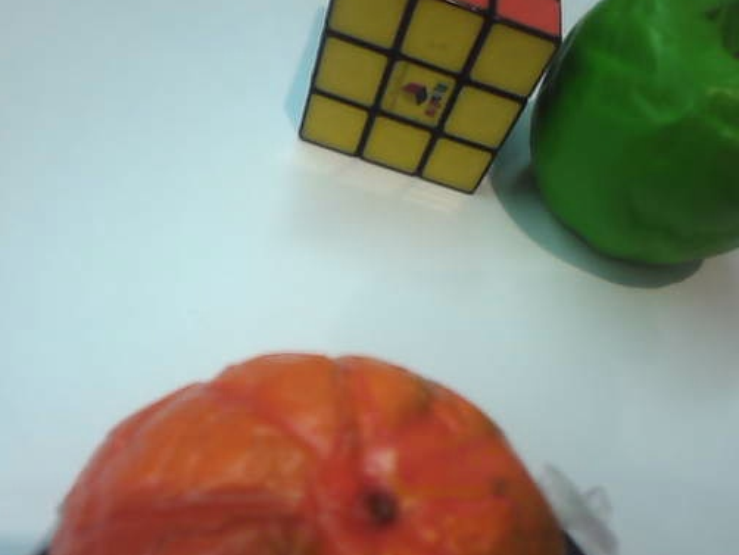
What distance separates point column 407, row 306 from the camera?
17.5 centimetres.
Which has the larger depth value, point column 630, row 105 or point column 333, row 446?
Point column 630, row 105.
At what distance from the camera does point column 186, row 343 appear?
15.3 centimetres.
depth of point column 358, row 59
17.4 centimetres.
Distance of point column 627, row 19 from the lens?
16.5 centimetres.
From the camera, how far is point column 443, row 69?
17.2 centimetres.
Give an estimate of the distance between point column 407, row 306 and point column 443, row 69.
6.2 centimetres.
